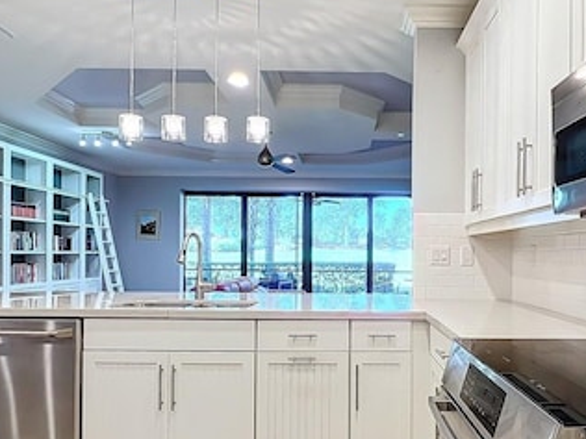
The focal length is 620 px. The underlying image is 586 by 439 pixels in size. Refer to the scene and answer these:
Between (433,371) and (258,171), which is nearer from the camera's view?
(433,371)

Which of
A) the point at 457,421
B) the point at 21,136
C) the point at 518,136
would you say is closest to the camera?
the point at 457,421

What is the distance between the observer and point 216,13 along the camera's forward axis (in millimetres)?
3656

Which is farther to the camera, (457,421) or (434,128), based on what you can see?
(434,128)

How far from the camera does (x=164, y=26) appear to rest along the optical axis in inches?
153

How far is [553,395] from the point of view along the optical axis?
108 centimetres

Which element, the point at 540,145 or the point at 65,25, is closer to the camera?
the point at 540,145

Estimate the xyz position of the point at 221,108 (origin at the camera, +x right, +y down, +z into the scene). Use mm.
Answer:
(-655, -1056, 6129)

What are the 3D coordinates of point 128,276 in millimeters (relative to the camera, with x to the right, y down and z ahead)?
(-2433, 888, 9708)

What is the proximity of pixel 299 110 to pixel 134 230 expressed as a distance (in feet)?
15.5

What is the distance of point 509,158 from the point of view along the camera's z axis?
2353mm

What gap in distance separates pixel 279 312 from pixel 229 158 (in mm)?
5822

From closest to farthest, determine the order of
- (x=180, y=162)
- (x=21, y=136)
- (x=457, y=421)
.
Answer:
(x=457, y=421) → (x=21, y=136) → (x=180, y=162)

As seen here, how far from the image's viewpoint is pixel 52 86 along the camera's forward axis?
205 inches

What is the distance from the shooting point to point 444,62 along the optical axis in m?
3.36

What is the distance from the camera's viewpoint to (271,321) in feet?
9.54

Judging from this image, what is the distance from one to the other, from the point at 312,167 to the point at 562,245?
669cm

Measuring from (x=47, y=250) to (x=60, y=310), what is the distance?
4.89 m

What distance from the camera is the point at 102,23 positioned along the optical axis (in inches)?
152

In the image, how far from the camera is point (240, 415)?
2906 mm

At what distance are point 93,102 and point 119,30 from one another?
2.91 m

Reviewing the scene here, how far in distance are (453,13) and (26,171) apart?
19.1 ft

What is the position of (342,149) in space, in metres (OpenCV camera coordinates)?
(0.61, -0.83, 7.39)
